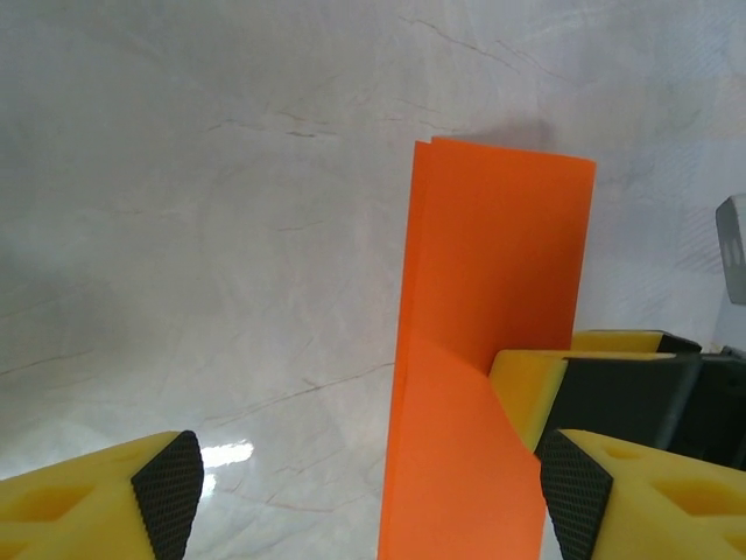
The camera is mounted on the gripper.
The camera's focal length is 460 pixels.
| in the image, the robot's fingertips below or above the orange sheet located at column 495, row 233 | below |
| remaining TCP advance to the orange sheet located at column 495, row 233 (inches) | 4 |
